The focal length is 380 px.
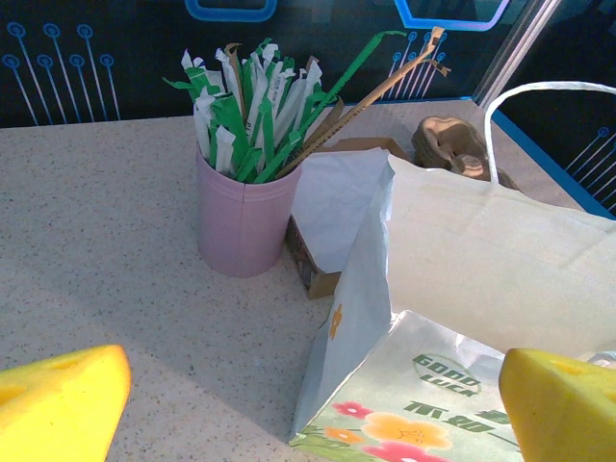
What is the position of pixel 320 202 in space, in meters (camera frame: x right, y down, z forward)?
(0.017, -0.037, 0.504)

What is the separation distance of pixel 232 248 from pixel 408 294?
18.9 cm

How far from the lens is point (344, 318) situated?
0.767 ft

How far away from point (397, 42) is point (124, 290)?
62.2cm

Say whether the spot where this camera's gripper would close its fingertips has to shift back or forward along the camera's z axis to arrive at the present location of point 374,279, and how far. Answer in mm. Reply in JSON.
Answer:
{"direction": "forward", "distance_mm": 85}

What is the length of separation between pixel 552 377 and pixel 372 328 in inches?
3.98

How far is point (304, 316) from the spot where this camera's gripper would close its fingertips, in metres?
0.344

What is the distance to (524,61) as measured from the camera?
0.804 meters

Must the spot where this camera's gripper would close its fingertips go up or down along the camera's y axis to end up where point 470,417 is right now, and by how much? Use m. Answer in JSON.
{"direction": "down", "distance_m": 0.061}

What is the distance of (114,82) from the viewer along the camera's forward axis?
54.6cm

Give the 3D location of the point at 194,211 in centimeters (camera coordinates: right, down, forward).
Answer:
(-14.9, -2.5, 49.3)

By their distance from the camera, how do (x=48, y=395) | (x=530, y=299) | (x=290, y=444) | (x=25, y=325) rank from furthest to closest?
(x=25, y=325), (x=290, y=444), (x=530, y=299), (x=48, y=395)

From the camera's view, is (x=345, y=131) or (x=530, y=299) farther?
(x=345, y=131)

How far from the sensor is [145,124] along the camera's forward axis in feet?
1.901

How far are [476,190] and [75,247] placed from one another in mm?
421

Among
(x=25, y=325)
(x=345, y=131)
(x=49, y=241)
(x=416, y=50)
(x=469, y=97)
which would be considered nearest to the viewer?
(x=25, y=325)

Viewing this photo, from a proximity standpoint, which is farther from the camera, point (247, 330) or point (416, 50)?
point (416, 50)

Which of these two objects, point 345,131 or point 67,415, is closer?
point 67,415

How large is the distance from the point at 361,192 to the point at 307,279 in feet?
0.536

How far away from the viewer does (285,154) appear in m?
0.294

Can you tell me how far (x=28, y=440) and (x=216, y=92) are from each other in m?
0.294

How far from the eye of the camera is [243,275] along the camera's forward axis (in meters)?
0.441

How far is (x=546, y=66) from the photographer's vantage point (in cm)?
76.6

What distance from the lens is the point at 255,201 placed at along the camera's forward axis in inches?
13.55

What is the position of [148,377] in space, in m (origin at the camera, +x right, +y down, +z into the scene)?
(-0.153, 0.141, 0.357)

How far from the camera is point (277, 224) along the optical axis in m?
0.395

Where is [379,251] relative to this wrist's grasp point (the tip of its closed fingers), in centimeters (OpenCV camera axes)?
(3.3, -2.4, 8.5)
